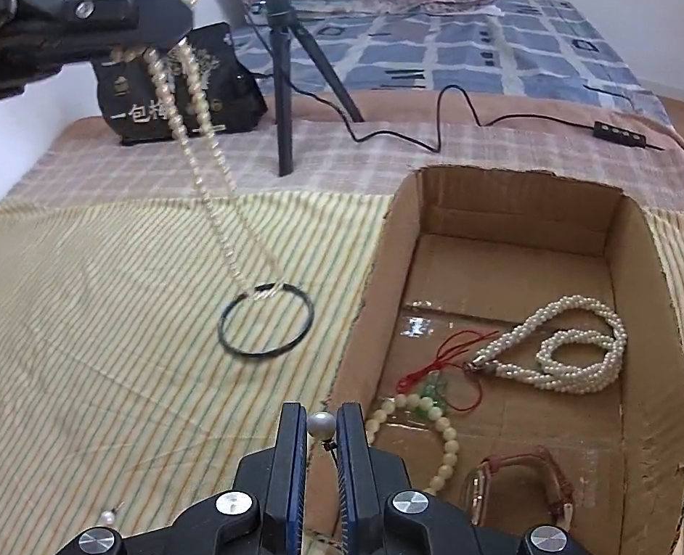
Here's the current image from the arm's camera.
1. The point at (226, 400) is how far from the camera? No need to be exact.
Along the camera's viewing axis, the point at (226, 400) is 27 cm out.
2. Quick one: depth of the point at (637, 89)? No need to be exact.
The estimated depth of the point at (637, 89) from the camera is 60 cm.
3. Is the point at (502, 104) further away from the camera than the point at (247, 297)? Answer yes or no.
Yes.
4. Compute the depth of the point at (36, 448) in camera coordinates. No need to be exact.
The point at (36, 448) appears at a camera distance of 26 cm.
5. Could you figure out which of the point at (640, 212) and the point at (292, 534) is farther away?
Of the point at (640, 212) and the point at (292, 534), the camera is farther from the point at (640, 212).
